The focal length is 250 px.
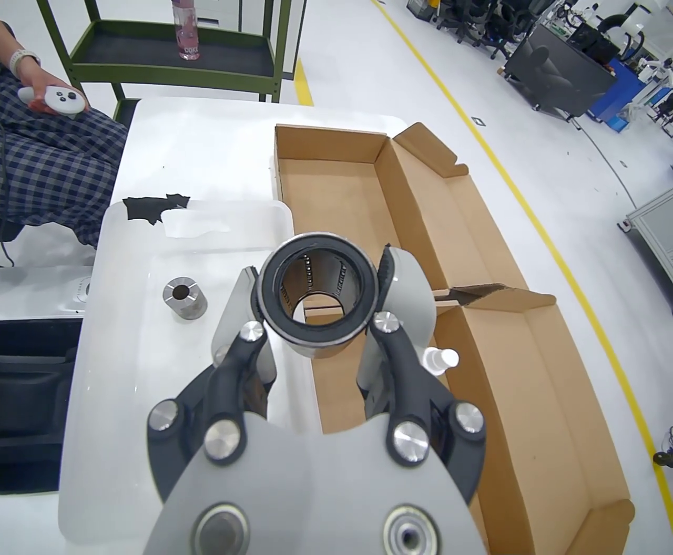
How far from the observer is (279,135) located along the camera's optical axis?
1.413 feet

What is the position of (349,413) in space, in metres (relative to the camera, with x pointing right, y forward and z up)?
(0.026, 0.308, -0.179)

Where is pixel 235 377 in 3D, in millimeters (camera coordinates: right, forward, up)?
(-27, 74, -32)

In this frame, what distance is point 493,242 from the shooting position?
510 millimetres

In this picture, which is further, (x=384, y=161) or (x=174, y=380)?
(x=384, y=161)

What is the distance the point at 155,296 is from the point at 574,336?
6.111 ft

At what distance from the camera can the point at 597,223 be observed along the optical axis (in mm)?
1936

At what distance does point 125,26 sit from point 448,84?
2653mm

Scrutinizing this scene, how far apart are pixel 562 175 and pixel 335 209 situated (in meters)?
2.843

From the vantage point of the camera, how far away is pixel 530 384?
0.346 m

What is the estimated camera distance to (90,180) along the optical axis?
0.459 meters

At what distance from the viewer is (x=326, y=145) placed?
0.465m

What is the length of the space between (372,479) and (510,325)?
1.449 ft

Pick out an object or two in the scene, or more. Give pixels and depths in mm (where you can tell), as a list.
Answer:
- controller (55, 100)
- green shelf (173, 52): 868 mm
- small grey metal bushing (184, 298): 282 mm
- clear plastic tray (132, 316)

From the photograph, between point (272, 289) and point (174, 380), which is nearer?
point (272, 289)

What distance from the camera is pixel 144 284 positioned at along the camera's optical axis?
326 millimetres

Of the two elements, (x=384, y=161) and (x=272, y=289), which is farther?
(x=384, y=161)

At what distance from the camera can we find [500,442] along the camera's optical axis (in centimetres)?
27.4
